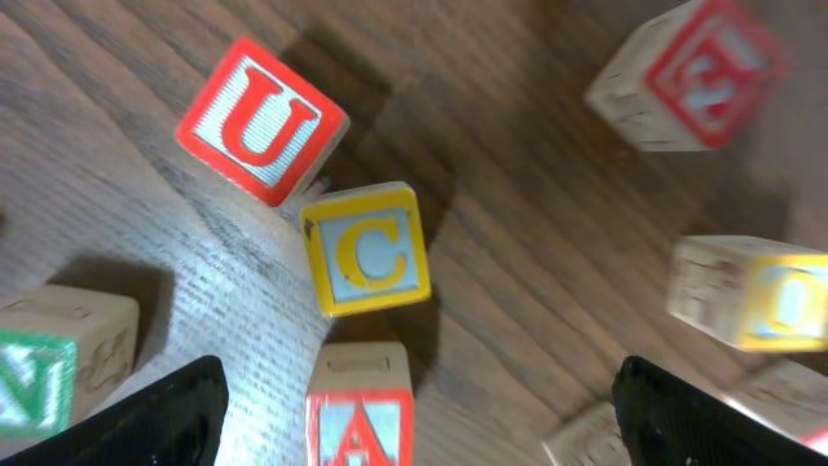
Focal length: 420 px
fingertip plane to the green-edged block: 0.009m
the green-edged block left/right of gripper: left
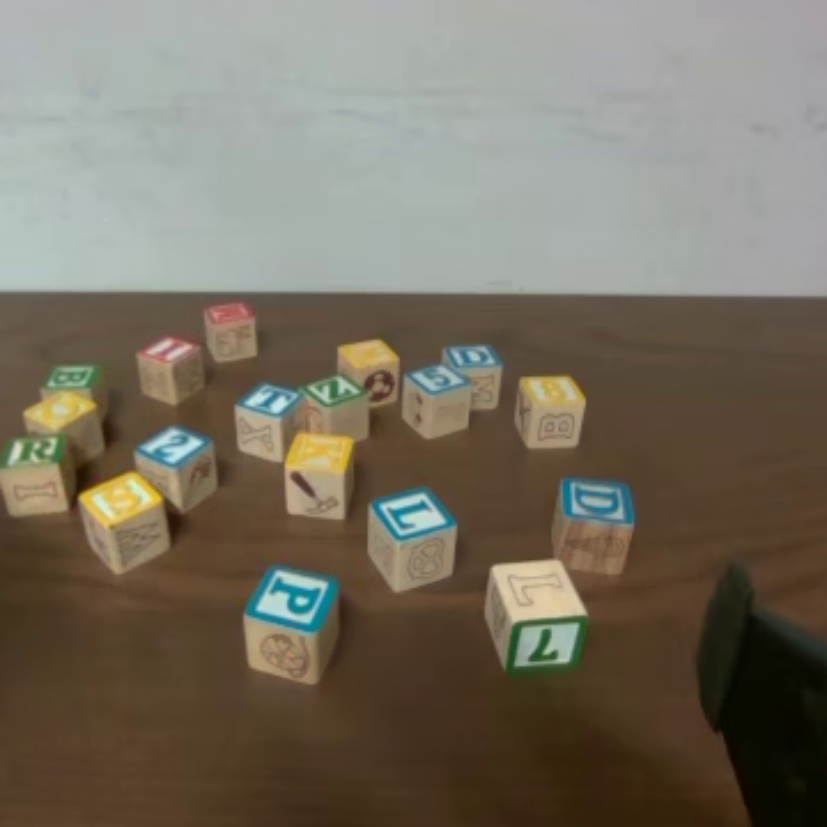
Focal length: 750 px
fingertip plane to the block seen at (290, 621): 0.150m
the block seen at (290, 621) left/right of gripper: left
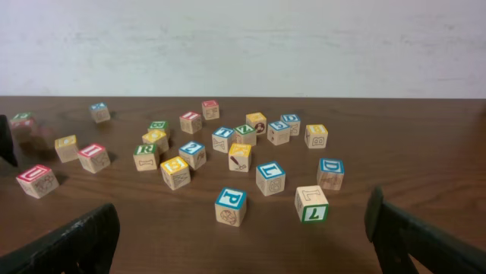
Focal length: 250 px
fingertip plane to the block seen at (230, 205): 0.151m
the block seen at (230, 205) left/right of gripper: left
